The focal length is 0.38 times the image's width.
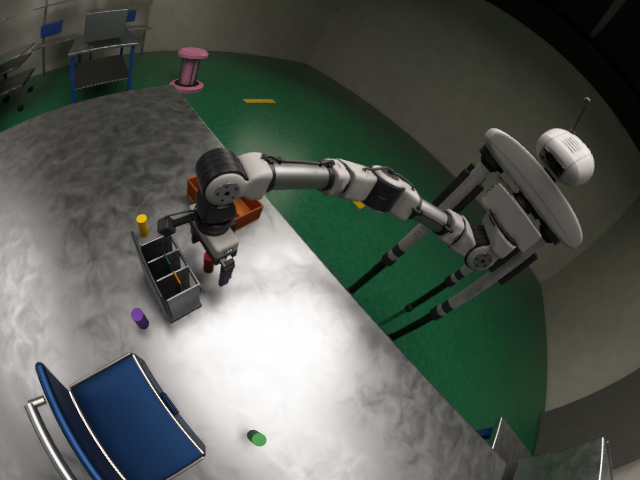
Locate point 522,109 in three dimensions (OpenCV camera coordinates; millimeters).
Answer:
(4511, -2907, 3477)

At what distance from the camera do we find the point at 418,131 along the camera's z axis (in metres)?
5.411

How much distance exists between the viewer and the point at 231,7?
343.9 centimetres

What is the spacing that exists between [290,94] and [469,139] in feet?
13.711

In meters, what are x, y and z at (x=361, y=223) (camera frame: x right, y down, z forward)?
(0.398, -0.158, 2.294)

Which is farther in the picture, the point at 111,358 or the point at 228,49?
the point at 228,49

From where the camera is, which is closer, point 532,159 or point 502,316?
point 532,159

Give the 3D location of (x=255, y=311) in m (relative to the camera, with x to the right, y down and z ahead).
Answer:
(-0.139, 0.154, 0.494)

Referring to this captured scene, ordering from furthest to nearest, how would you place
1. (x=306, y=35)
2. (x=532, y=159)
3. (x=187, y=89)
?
1. (x=306, y=35)
2. (x=187, y=89)
3. (x=532, y=159)

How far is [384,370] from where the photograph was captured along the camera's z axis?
0.530 m

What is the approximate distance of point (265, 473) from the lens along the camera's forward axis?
0.288m

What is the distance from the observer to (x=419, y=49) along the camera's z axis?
4.378 meters

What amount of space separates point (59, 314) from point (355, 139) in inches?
154.29

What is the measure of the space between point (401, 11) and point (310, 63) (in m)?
3.441

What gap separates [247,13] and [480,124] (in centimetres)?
616.9

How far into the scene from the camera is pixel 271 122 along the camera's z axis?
9.223 feet

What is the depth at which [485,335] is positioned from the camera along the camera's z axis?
2139mm

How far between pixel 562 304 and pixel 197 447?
20.230 ft

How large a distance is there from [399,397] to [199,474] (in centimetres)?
48.2

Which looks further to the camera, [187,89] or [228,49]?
[228,49]

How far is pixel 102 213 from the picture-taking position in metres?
0.434

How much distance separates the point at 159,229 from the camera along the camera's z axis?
316 millimetres

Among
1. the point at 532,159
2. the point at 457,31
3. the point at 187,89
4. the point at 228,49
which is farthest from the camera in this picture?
the point at 228,49
